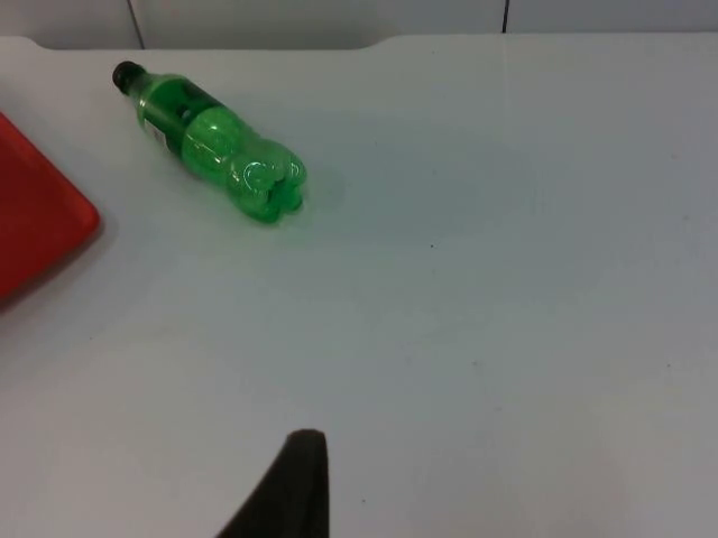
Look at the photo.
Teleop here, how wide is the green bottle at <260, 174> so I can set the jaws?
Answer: I'd say 0.058 m.
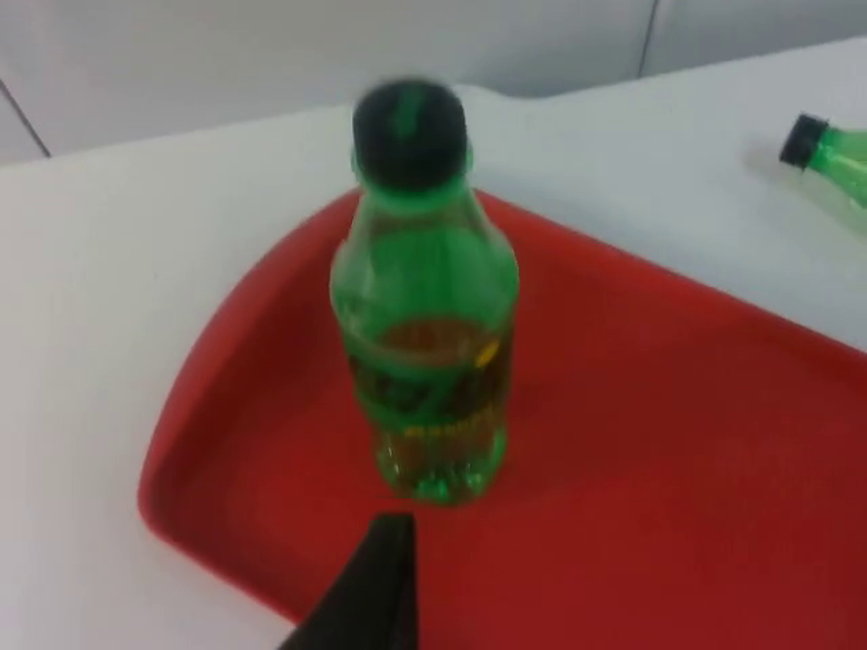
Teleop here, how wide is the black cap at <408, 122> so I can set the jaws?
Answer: I'd say 0.028 m.
